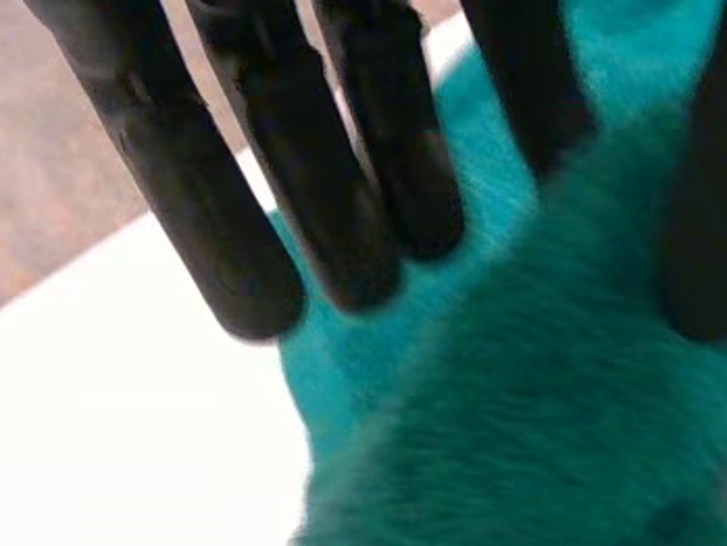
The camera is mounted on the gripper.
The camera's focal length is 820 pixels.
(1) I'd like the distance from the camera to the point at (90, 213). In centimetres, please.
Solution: 65 cm
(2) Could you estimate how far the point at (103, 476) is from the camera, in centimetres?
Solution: 29 cm
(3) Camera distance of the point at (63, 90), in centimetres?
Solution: 62 cm
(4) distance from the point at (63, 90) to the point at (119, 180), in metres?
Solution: 0.07 m
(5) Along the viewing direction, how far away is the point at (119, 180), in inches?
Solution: 25 in
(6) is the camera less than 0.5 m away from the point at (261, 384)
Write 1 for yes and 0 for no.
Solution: 1
